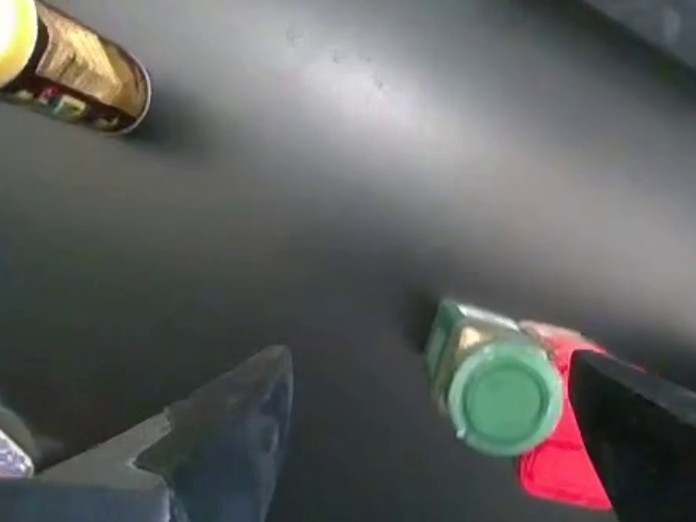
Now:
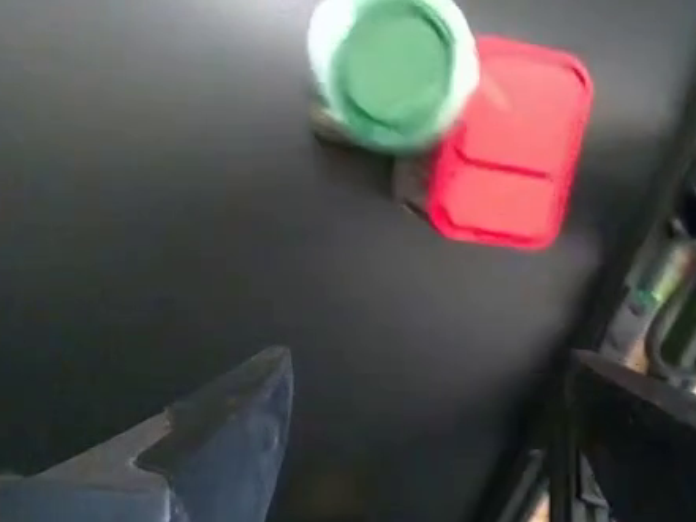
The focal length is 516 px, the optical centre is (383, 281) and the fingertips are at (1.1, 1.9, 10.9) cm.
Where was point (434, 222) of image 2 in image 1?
[521, 483]
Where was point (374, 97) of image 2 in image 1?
[488, 422]
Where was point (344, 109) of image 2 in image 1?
[466, 428]
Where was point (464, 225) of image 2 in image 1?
[543, 486]
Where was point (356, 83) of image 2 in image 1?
[477, 412]
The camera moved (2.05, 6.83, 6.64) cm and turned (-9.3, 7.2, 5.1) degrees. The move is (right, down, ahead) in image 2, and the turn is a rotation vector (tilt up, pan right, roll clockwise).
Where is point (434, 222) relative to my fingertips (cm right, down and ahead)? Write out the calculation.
In image 1: (521, 483)
Lens distortion: small
With the camera's turn undone = (521, 483) rotated by (9.3, -7.2, -5.1) degrees = (461, 378)
Disparity in y = 378 − 222 = 156 px
Pixels from centre = 378 − 281 = 97 px
Depth = (focal length × move down − pixels from centre × move ahead) / disparity = (516 × 6.83 − 97 × 6.64) / 156 = (3524.28 − 644.08) / 156 = 2880.2 / 156 = 18.5 cm
Right of the camera = (x − centre x) × depth / focal length = (434 − 383) × 18.5 / 516 = 1.8 cm
Down from the camera = (y − centre y) × depth / focal length = (222 − 281) × 18.5 / 516 = -2.1 cm
Offset = (right, down, depth) − fingertips = (1.8, -2.1, 18.5) − (1.1, 1.9, 10.9) = (0.7, -4.0, 7.6) cm
Would closing now pinch that exact spot? no
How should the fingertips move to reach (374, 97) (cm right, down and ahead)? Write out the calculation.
In image 1: (488, 422)
Lens distortion: small
With the camera's turn undone = (488, 422) rotated by (9.3, -7.2, -5.1) degrees = (428, 327)
Disparity in y = 327 − 97 = 230 px
Pixels from centre = 327 − 281 = 46 px
Depth = (focal length × move down − pixels from centre × move ahead) / disparity = (516 × 6.83 − 46 × 6.64) / 230 = (3524.28 − 305.44) / 230 = 3218.84 / 230 = 14.0 cm
Right of the camera = (x − centre x) × depth / focal length = (374 − 383) × 14.0 / 516 = -0.2 cm
Down from the camera = (y − centre y) × depth / focal length = (97 − 281) × 14.0 / 516 = -5.0 cm
Offset = (right, down, depth) − fingertips = (-0.2, -5.0, 14.0) − (1.1, 1.9, 10.9) = (-1.3, -6.9, 3.1) cm
Would closing now pinch that exact spot? no
